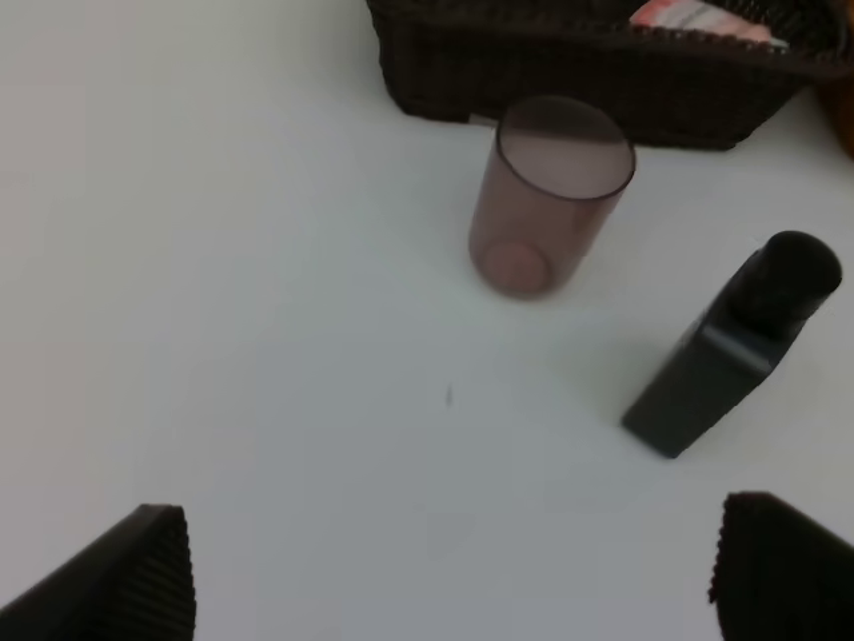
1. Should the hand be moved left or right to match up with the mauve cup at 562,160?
Right
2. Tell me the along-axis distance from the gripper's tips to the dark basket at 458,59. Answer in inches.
14.7 in
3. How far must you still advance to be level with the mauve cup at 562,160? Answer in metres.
0.283 m
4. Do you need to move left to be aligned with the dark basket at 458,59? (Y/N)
N
